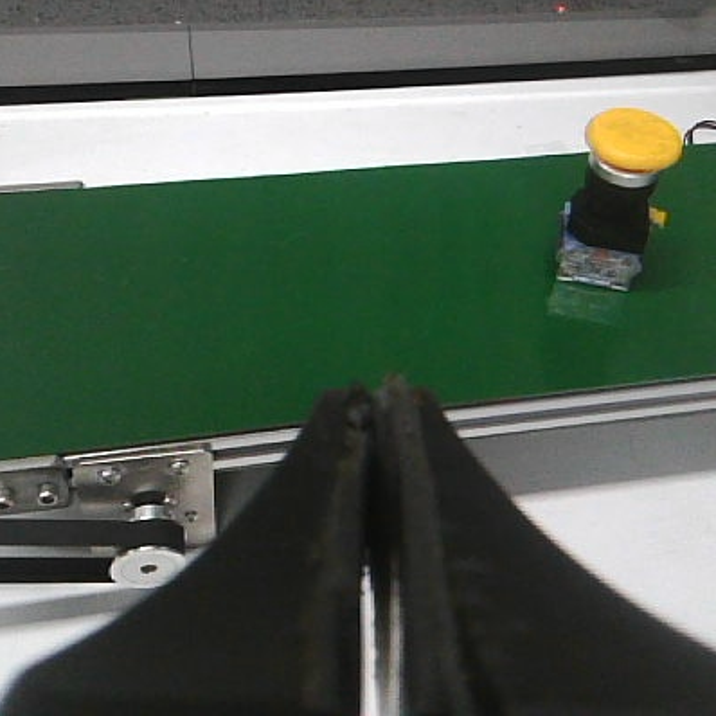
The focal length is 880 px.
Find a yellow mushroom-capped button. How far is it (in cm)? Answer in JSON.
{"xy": [632, 139], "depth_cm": 34.5}
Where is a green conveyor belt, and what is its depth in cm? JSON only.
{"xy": [56, 321], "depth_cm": 35.9}
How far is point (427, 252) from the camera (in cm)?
40.0
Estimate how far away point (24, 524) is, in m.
0.31
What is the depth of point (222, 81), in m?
0.60
